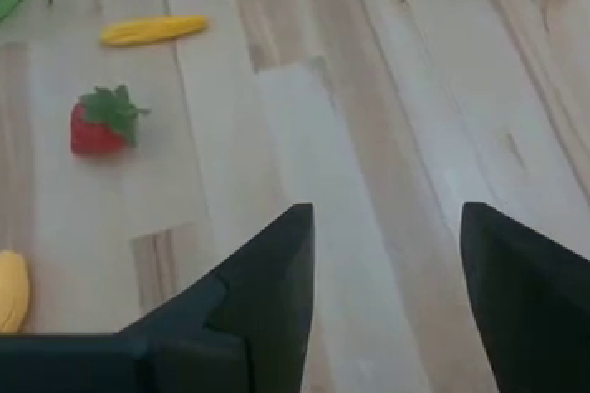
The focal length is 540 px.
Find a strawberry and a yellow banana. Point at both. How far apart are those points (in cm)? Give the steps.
Strawberry: at (106, 113), depth ≈ 29.4 cm
Yellow banana: at (143, 30), depth ≈ 33.9 cm
Gap in the image plane ≈ 5.4 cm
Depth gap = 33.9 - 29.4 = 4.5 cm
Total distance = √(gap in the image plane² + depth gap²) = √(5.4² + 4.5²) = 7.0 cm
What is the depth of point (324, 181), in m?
0.302
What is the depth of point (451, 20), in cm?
33.9
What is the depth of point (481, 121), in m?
0.311
